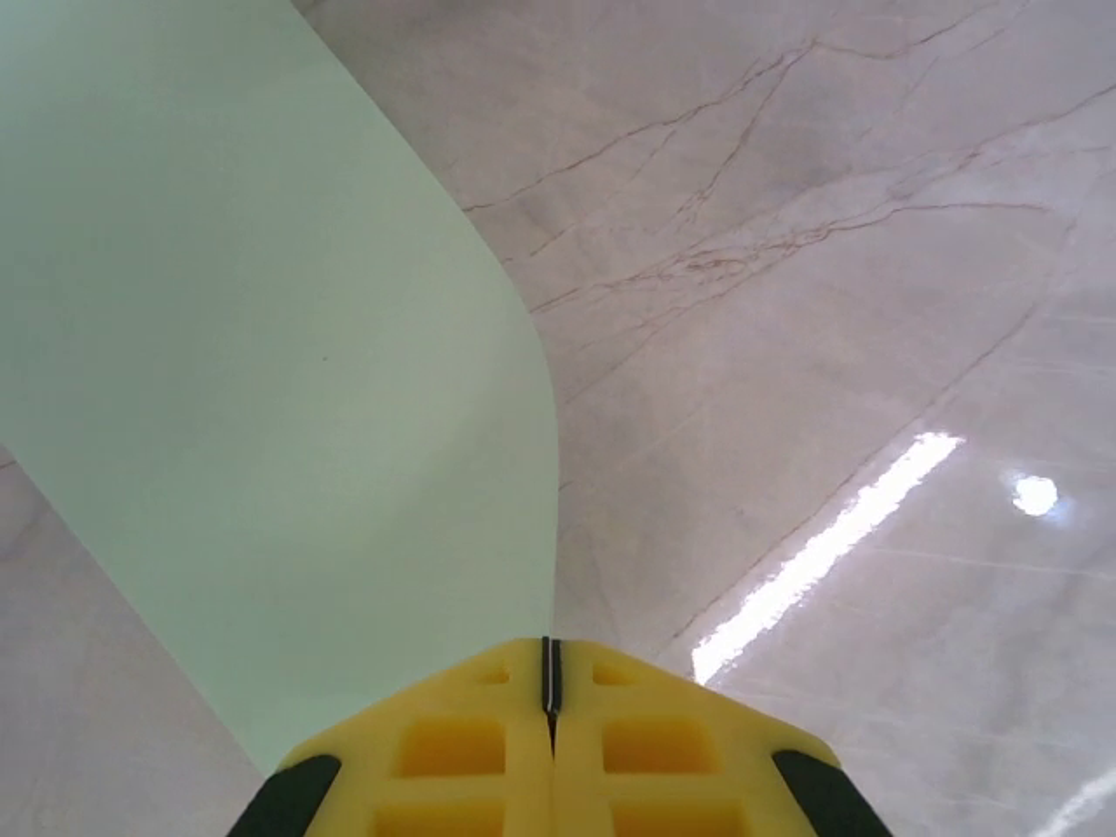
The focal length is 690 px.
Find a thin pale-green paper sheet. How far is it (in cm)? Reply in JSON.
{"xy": [276, 401], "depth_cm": 13.2}
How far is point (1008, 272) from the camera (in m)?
0.136
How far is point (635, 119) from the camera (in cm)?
13.6
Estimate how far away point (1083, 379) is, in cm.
13.6
